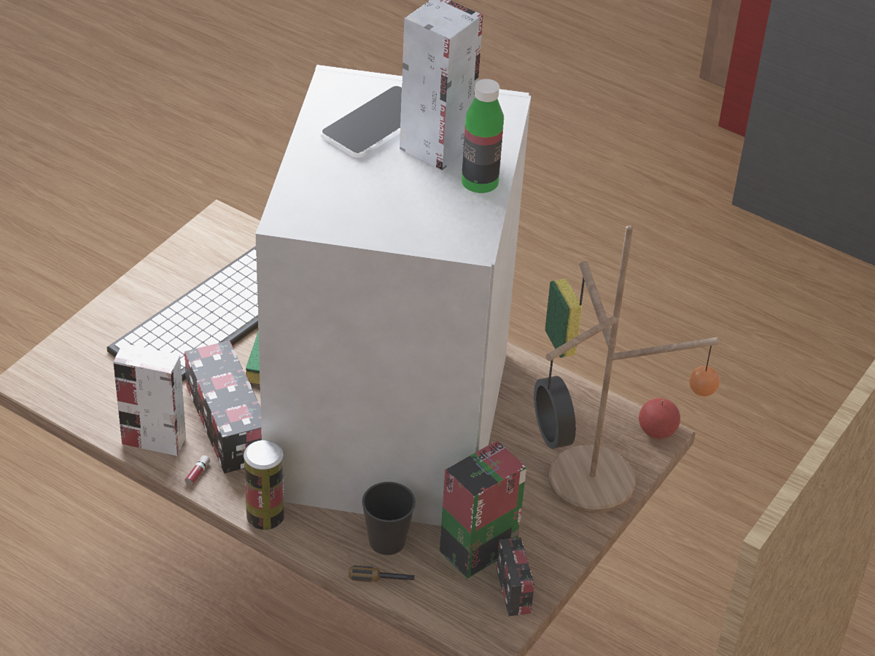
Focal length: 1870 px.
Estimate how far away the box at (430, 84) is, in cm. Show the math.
True span ~ 9.3 cm
Opposite edges: (401, 83), (474, 86)
Span in the image = sqrt((474 - 401)**2 + (86 - 83)**2) = 73 px
Depth = focal length * true span / span in the image = 1870 * 9.3 / 73 = 238.2 cm
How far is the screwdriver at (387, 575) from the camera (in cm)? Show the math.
True span ~ 8.9 cm
Opposite edges: (348, 572), (414, 577)
Span in the image = sqrt((414 - 348)**2 + (577 - 572)**2) = 66 px
Depth = focal length * true span / span in the image = 1870 * 8.9 / 66 = 252.2 cm
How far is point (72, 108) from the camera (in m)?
4.352
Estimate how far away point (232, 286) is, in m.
2.945
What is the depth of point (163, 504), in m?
3.481
